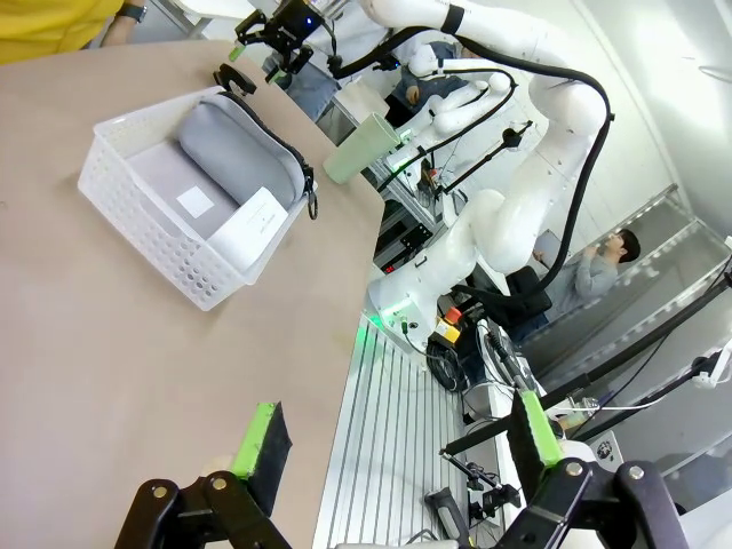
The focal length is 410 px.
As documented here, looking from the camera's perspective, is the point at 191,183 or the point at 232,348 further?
the point at 191,183

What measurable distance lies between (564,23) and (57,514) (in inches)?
116.20

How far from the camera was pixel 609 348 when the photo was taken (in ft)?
8.09

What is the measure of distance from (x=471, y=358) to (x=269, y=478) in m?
1.19

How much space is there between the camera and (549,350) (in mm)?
2807

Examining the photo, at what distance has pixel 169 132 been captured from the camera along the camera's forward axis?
1.594ft

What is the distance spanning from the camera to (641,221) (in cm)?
265.8

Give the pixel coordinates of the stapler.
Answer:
(235, 80)

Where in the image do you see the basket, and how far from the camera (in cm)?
(150, 229), 34.8 cm

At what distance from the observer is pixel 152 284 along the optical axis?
364 millimetres

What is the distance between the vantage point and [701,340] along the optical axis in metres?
2.07

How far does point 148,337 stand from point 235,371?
9.6cm

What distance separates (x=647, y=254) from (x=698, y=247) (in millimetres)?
398

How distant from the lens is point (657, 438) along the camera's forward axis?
2037mm

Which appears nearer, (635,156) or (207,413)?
(207,413)

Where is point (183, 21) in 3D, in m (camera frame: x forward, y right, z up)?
(0.829, -0.498, 0.717)

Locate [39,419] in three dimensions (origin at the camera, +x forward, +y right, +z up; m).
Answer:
(0.211, -0.234, -0.086)

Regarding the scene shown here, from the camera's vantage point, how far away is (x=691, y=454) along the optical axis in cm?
181.0

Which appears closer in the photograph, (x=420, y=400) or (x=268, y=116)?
(x=268, y=116)

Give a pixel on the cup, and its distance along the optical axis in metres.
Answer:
(360, 150), 0.854 metres
